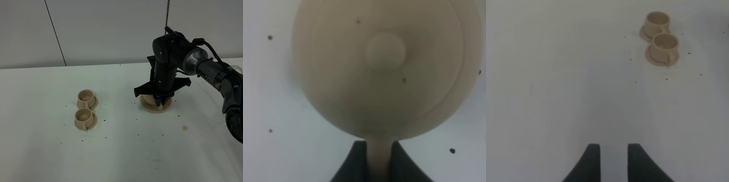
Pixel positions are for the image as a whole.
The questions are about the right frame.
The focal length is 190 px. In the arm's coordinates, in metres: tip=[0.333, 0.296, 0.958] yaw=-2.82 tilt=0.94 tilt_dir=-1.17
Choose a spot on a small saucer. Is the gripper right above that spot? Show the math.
Small saucer: pixel (648, 56)
Going straight down, the gripper lands at: (620, 179)
Offset right in the image ~ 0.066 m
Offset up in the image ~ 0.228 m
Image right, in the arm's axes = (cos(yaw), sin(yaw)) = (cos(-2.82), sin(-2.82)) = (-0.949, -0.316)
Image up, in the arm's axes = (-sin(yaw), cos(yaw)) = (0.316, -0.949)
Move = offset right * image right + offset up * image up = 0.066 * (-0.949, -0.316) + 0.228 * (0.316, -0.949) = (0.009, -0.237) m
New position = tip + move = (0.333, 0.296) + (0.009, -0.237) = (0.342, 0.059) m
Distance to move = sqrt(0.009**2 + (-0.237)**2) = 0.237 m
Lined up (within 0.02 m)? 0.237 >= 0.02, so no
